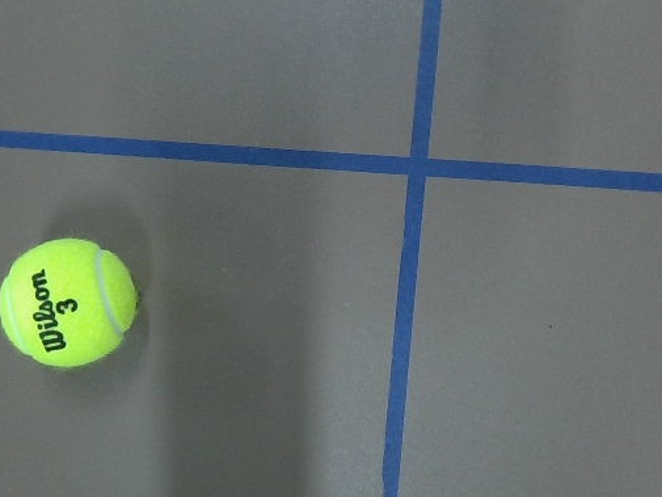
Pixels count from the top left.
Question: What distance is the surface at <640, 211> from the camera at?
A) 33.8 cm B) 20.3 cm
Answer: A) 33.8 cm

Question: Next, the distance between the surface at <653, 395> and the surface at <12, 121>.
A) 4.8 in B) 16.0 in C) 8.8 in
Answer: B) 16.0 in

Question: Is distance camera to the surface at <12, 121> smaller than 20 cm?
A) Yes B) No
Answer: B) No

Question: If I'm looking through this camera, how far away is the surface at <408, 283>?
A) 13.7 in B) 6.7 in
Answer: A) 13.7 in

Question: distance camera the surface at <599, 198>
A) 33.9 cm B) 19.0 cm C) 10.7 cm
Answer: A) 33.9 cm

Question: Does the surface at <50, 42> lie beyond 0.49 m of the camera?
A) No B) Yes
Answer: A) No

